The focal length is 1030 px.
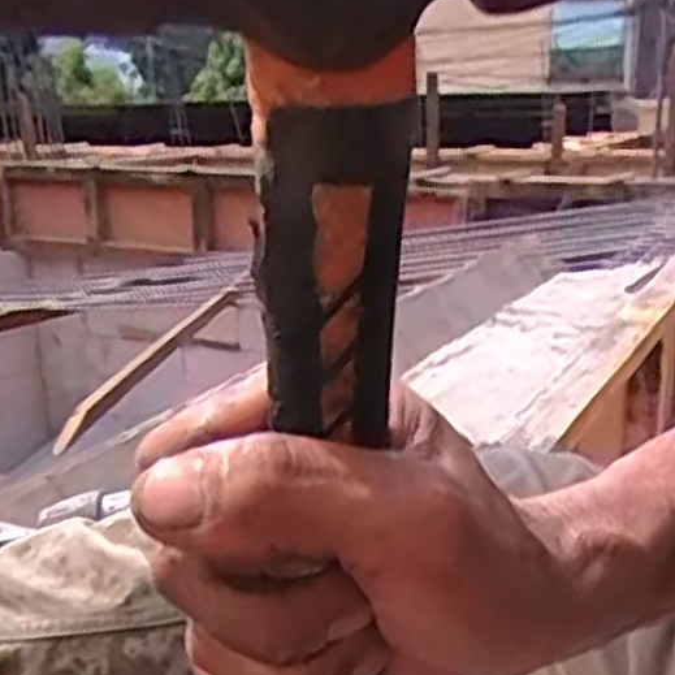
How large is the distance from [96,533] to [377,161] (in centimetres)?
45.6

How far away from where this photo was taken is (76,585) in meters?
0.594

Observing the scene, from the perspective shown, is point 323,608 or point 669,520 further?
point 669,520

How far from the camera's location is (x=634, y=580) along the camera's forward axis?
0.917ft

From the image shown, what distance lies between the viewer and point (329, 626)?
0.771 ft

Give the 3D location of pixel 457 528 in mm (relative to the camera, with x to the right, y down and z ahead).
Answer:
(26, 41, 219)

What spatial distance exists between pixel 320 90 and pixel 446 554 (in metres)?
0.098

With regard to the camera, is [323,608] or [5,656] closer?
[323,608]

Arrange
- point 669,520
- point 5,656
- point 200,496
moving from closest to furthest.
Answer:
1. point 200,496
2. point 669,520
3. point 5,656

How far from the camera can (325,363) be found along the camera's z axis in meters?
0.217

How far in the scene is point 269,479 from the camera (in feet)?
0.694

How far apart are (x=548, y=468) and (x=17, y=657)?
33.5cm

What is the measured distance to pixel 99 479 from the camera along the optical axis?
1276mm

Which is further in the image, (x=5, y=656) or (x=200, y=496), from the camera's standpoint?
(x=5, y=656)

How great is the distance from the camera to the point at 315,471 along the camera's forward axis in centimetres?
21.4

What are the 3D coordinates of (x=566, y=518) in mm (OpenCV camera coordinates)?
(62, 49, 276)

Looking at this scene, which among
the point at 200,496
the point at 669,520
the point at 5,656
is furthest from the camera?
the point at 5,656

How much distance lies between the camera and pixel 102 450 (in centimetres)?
128.3

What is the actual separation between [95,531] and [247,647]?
1.293 ft

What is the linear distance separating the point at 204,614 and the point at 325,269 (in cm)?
8.8

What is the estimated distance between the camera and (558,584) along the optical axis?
255 mm

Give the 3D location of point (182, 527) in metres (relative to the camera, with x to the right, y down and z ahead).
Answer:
(-0.033, 0.041, 0.217)

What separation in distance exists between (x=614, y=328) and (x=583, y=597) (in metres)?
1.321
